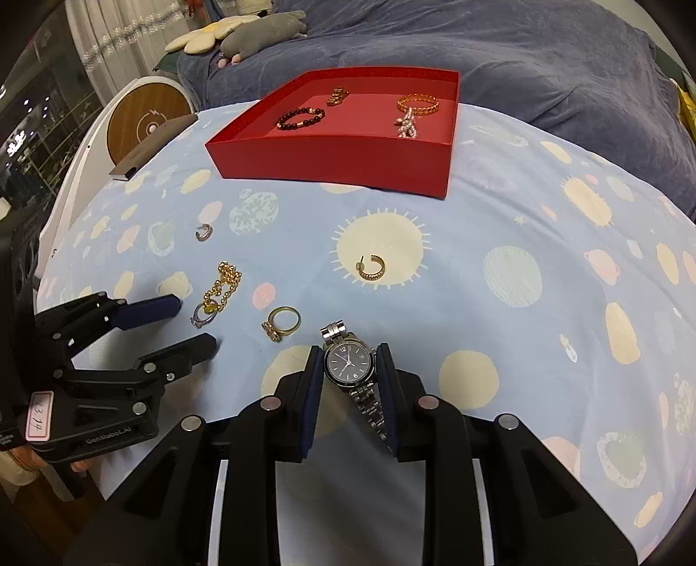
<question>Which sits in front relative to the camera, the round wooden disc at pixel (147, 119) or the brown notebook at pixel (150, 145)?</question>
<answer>the brown notebook</answer>
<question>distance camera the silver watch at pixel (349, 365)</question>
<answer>11.6 centimeters</answer>
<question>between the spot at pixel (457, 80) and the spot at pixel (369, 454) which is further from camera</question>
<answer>the spot at pixel (457, 80)</answer>
